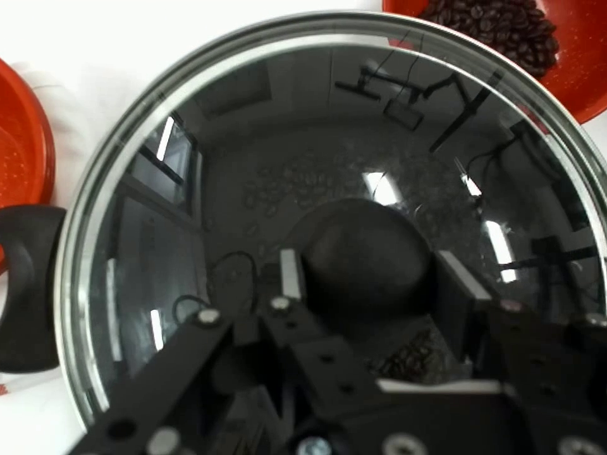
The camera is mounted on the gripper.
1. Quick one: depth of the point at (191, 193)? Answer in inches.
8.6 inches.
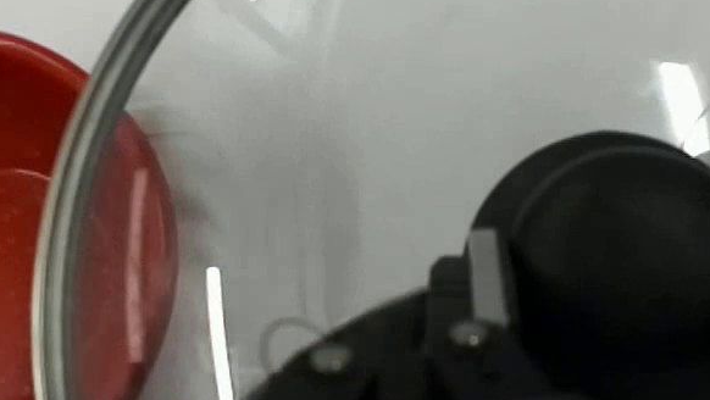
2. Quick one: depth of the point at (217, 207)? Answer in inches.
9.0 inches.
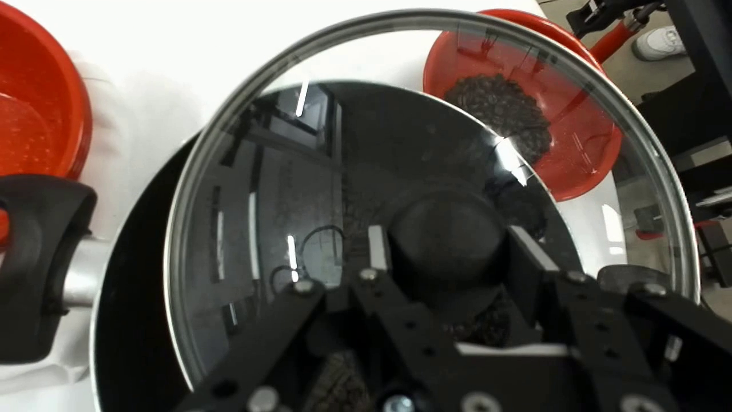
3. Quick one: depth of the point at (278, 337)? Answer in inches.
3.8 inches.
